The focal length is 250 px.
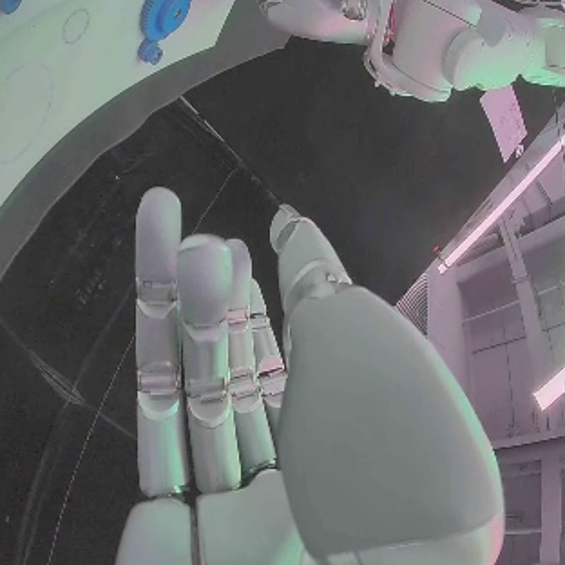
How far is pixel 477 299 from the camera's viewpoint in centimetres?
240.2

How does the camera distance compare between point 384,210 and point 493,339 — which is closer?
point 384,210

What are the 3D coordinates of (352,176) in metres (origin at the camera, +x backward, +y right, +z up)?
(-0.956, 0.277, 0.356)

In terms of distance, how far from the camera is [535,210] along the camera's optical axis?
1.99m

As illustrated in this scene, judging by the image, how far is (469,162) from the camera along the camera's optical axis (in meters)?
0.87

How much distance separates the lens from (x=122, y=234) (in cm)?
67.5

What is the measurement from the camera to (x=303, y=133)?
0.90 meters

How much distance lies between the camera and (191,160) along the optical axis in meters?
0.83

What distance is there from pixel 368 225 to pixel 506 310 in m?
2.48

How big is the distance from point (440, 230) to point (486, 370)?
2050mm

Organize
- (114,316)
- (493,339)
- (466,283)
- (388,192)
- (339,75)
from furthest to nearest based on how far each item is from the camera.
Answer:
(466,283) > (493,339) > (388,192) > (339,75) > (114,316)

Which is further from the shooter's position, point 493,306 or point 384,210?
point 493,306

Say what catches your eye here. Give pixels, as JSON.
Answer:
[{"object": "board", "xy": [6, 104]}, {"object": "table", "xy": [60, 89]}]

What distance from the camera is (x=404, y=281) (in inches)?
44.13

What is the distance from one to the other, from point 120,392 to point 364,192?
1048 mm

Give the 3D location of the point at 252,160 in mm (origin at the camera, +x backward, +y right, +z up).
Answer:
(-945, -126, 389)

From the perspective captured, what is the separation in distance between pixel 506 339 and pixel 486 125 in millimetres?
2242

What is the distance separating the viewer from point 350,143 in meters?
0.91
